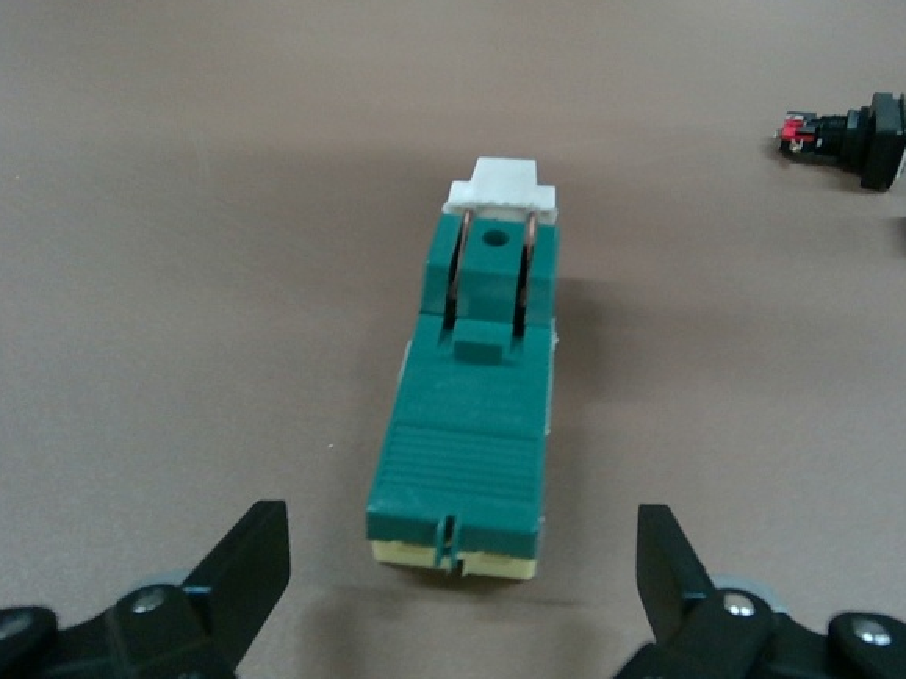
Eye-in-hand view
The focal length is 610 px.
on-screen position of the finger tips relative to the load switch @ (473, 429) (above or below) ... below
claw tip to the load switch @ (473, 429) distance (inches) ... 1.2
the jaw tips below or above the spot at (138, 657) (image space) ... above
